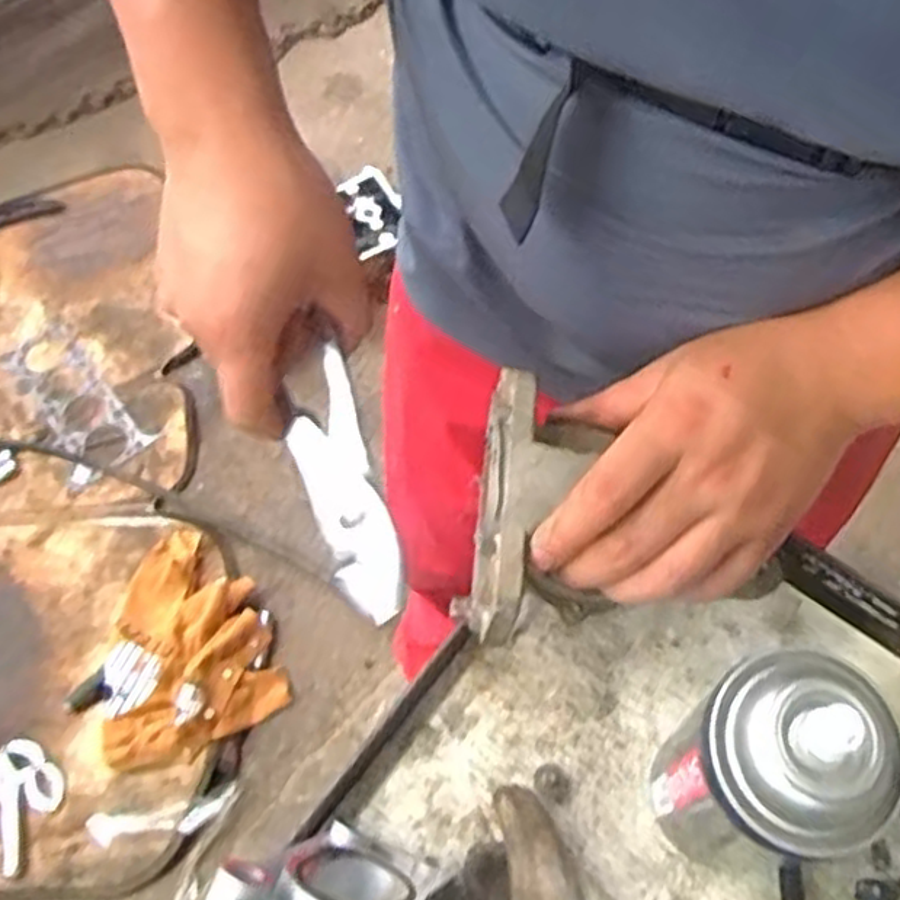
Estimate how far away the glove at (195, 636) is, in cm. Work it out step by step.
Edge pixels: (189, 528), (189, 760)
Actual size ≈ 33.7 cm
Size in pixels = 760 − 528 = 232 px
Focal length ≈ 890 px
Distance from the camera = focal length × actual size / size in pixels = 890 × 33.7 / 232 = 129.3 cm
